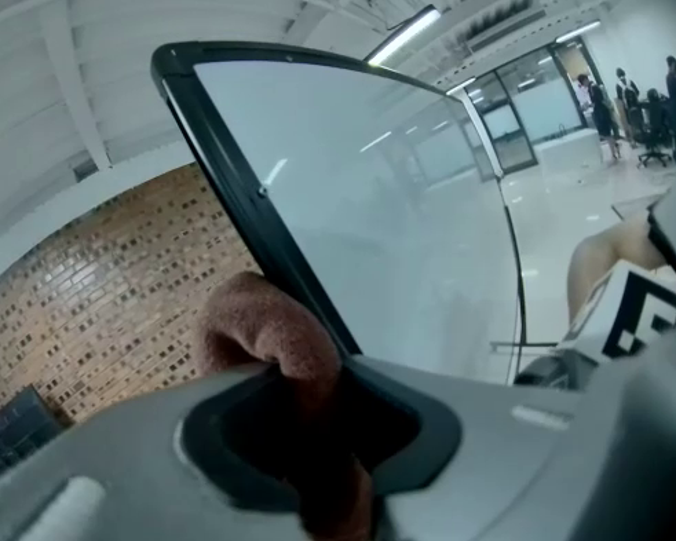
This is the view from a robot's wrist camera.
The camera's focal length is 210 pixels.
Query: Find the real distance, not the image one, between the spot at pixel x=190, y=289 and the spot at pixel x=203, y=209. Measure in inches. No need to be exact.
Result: 24
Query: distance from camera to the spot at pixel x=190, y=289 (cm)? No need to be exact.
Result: 125
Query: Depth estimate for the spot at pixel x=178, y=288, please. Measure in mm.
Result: 1194
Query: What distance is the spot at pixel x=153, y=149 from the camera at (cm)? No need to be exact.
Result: 102
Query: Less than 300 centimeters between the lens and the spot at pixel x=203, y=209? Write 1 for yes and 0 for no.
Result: 1
